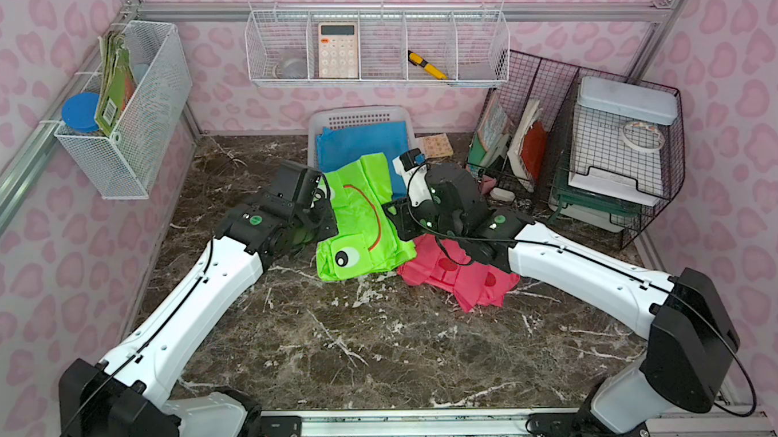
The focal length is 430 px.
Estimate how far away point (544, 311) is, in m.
0.897
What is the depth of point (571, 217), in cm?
103.1
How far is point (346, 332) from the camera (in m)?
0.874
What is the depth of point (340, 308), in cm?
90.6
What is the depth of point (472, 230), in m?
0.622
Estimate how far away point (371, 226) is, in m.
0.826
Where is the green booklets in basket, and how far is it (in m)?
(119, 79), 0.743 m
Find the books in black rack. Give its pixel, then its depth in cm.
(528, 151), 107.6 cm
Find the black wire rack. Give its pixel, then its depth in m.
(600, 155), 0.898 m
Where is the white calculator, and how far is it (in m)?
(338, 54), 0.959 m
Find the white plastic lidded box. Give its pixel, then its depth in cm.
(611, 149), 90.7 cm
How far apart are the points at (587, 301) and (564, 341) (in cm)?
40.8
